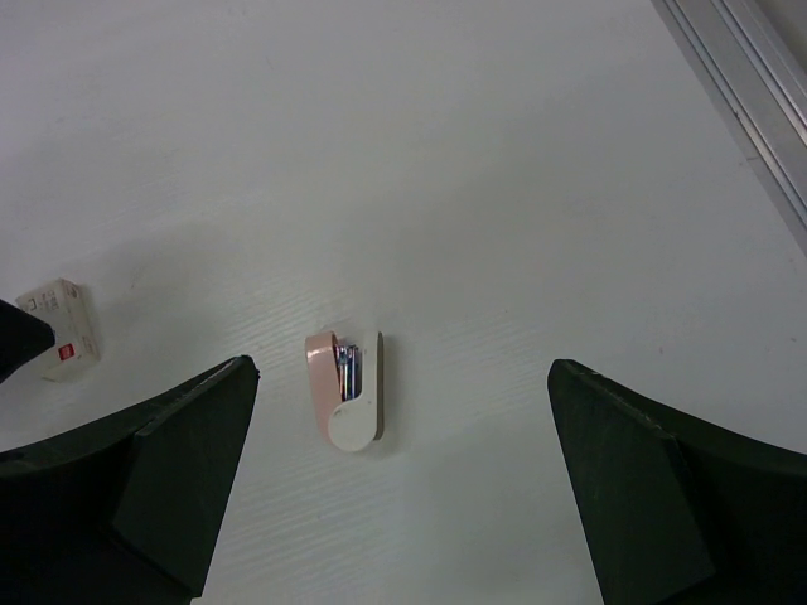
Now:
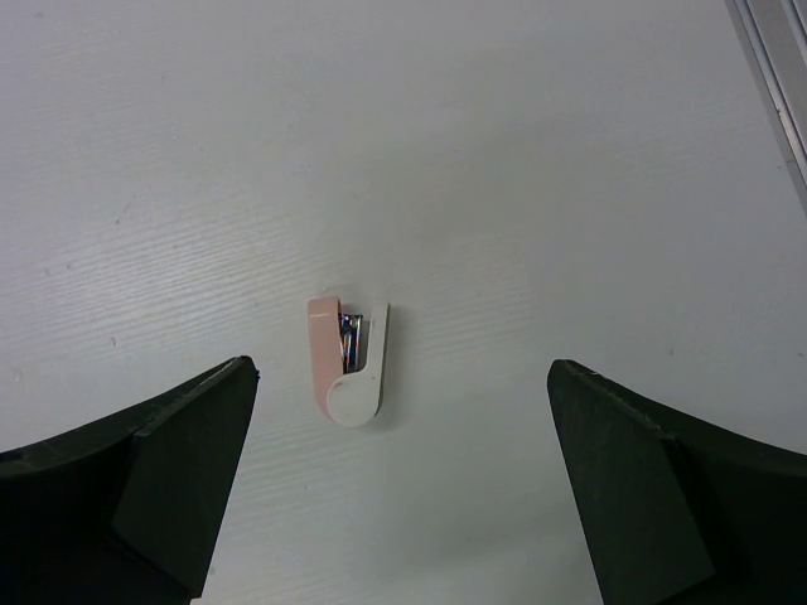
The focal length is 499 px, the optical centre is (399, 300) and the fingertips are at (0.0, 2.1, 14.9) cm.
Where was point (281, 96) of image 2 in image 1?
[273, 160]
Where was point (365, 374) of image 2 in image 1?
[362, 399]
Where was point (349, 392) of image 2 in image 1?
[348, 418]
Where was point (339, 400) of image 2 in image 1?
[340, 426]
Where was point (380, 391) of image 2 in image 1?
[378, 415]
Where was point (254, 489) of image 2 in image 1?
[270, 524]
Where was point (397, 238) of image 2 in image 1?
[385, 273]
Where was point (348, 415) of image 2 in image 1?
[349, 440]
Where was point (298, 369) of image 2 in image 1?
[302, 404]
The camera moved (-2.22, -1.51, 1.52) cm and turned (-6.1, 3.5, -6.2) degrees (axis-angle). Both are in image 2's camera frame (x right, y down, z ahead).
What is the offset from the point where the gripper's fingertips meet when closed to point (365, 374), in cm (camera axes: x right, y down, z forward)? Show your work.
Same point in image 1: (362, 399)
Lens distortion: small
Without the rotation = (362, 399) rotated by (6.1, -3.5, 6.2) degrees = (324, 339)
Parallax in x = 324 − 365 = -41 px
Pixels from centre = 324 − 399 = -75 px
Depth = (focal length × move right − pixels from centre × move ahead) ÷ parallax = (499 × (-2.22) − (-75) × 1.52) ÷ (-41) = (-1107.78 − (-114)) ÷ (-41) = -993.78 ÷ (-41) = 24.2 cm
Right of the camera = (x − centre x) × depth ÷ focal length = (365 − 399) × 24.2 ÷ 499 = -1.6 cm
Down from the camera = (y − centre y) × depth ÷ focal length = (374 − 300) × 24.2 ÷ 499 = 3.6 cm
Offset = (right, down, depth) − fingertips = (-1.6, 3.6, 24.2) − (0.0, 2.1, 14.9) = (-1.6, 1.5, 9.3) cm
Between the fingers? no
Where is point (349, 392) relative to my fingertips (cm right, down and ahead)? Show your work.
Same point in image 1: (348, 418)
Lens distortion: small
Without the rotation = (348, 418) rotated by (6.1, -3.5, 6.2) degrees = (309, 356)
Parallax in x = 309 − 349 = -40 px
Pixels from centre = 309 − 399 = -90 px
Depth = (focal length × move right − pixels from centre × move ahead) ÷ parallax = (499 × (-2.22) − (-90) × 1.52) ÷ (-40) = (-1107.78 − (-136.8)) ÷ (-40) = -970.98 ÷ (-40) = 24.3 cm
Right of the camera = (x − centre x) × depth ÷ focal length = (349 − 399) × 24.3 ÷ 499 = -2.4 cm
Down from the camera = (y − centre y) × depth ÷ focal length = (392 − 300) × 24.3 ÷ 499 = 4.5 cm
Offset = (right, down, depth) − fingertips = (-2.4, 4.5, 24.3) − (0.0, 2.1, 14.9) = (-2.4, 2.4, 9.4) cm
Between the fingers? no
